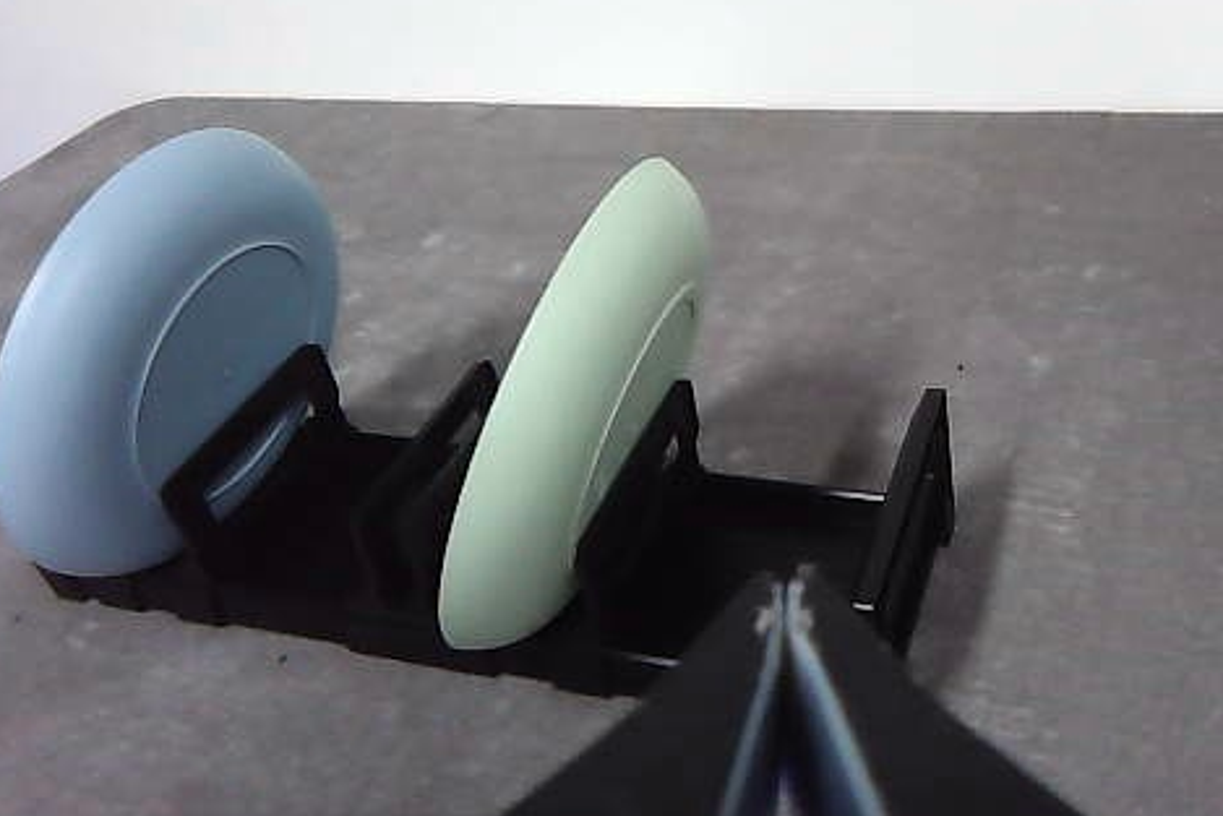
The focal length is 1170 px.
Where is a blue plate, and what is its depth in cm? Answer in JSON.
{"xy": [189, 275], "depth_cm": 45.0}
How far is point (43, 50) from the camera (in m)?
1.03
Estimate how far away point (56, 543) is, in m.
0.45
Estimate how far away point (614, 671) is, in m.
0.46
